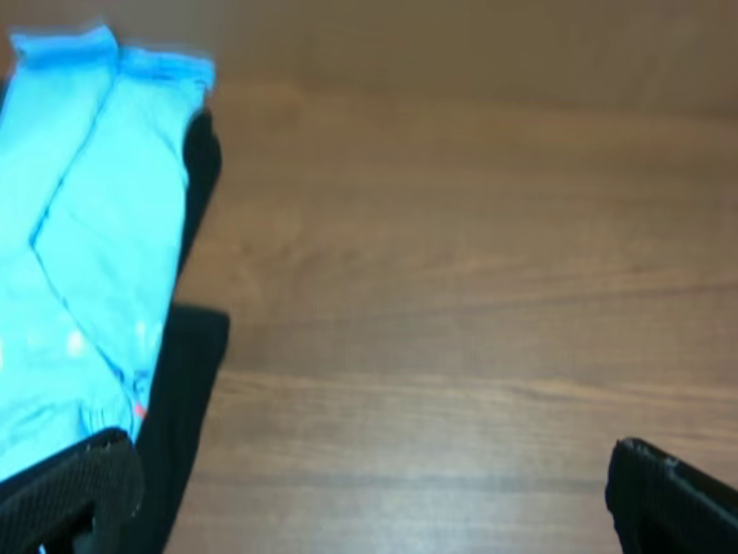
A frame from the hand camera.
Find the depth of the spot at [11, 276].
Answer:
It's 14.7 inches away.
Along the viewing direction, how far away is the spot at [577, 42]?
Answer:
Around 21.4 inches.
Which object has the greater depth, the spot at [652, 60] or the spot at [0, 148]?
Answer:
The spot at [652, 60], by depth.
